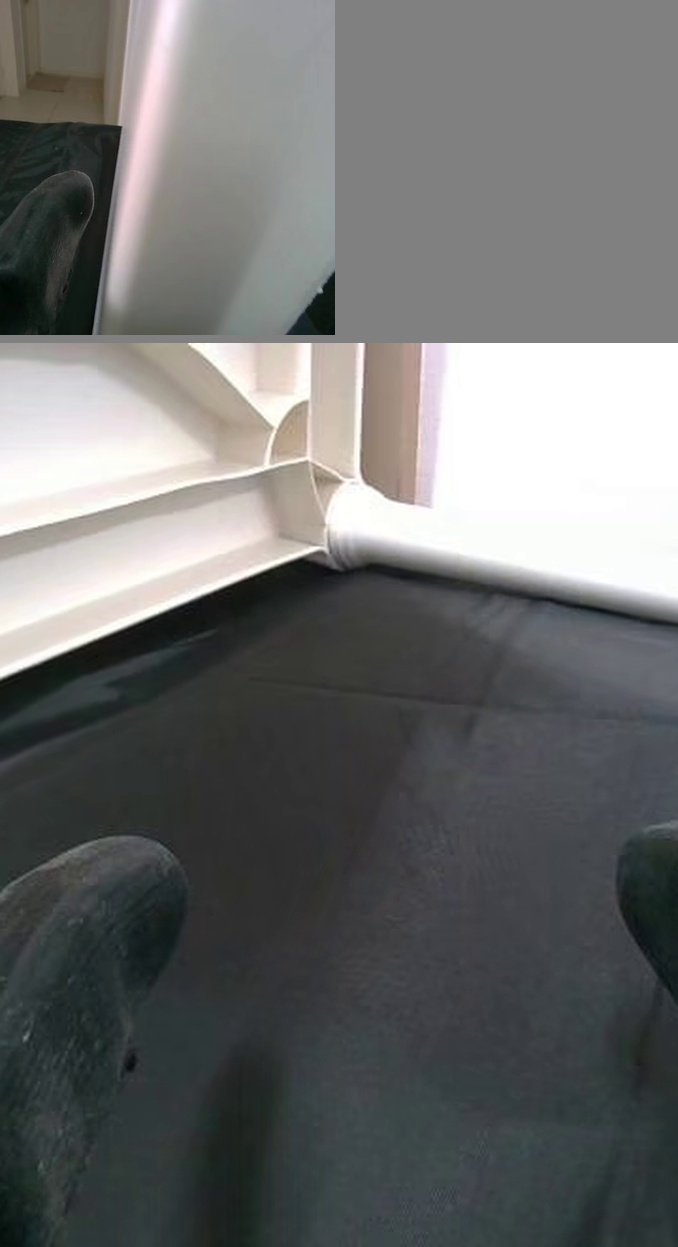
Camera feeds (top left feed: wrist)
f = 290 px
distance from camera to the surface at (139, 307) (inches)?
about 2.5 inches
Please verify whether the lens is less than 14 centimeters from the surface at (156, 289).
yes
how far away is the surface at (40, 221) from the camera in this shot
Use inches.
about 2.4 inches
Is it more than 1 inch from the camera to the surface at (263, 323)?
yes
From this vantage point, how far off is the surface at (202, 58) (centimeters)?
about 4.4 centimeters
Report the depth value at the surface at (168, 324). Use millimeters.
about 66 millimeters
